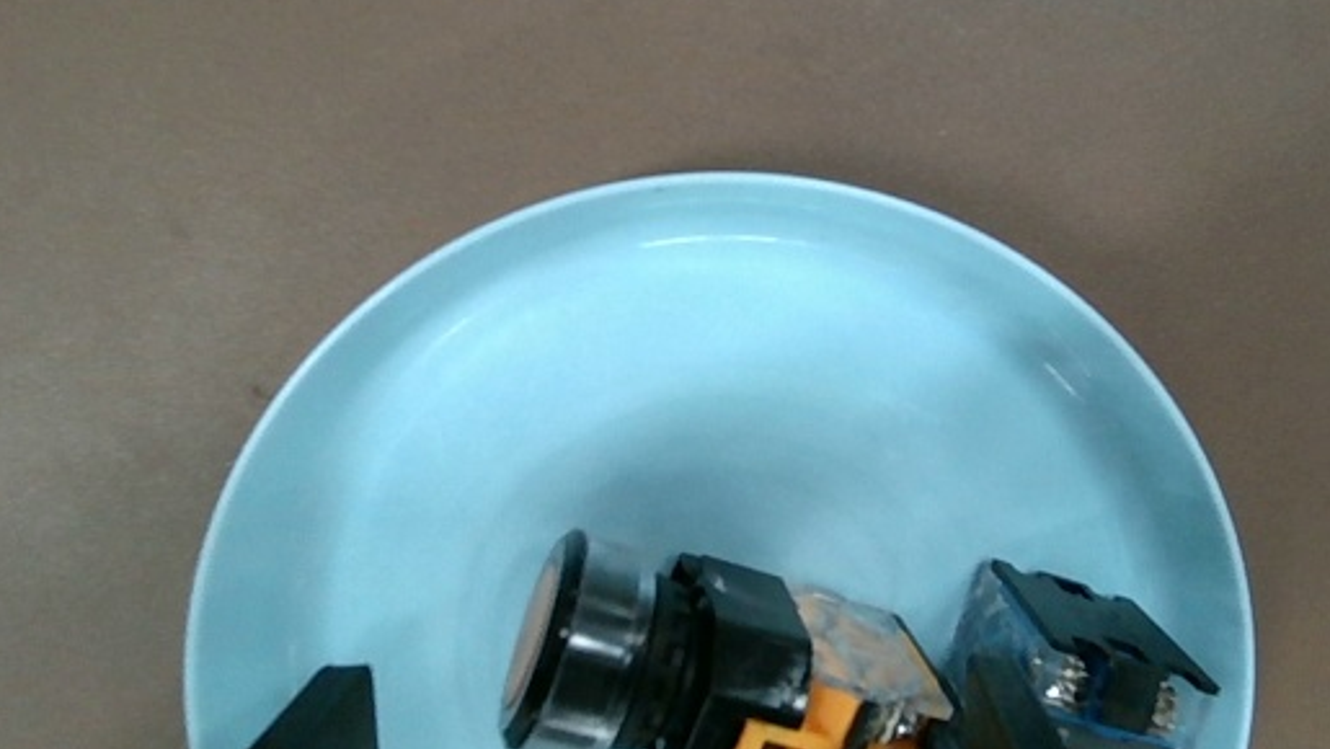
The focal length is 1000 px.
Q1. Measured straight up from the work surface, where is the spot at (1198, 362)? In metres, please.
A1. About 0.000 m.

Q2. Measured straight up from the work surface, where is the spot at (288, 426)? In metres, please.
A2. About 0.017 m.

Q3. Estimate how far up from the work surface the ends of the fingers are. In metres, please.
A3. About 0.028 m.

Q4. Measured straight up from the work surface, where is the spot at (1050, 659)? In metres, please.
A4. About 0.034 m.

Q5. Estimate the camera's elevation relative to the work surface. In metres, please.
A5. About 0.182 m.

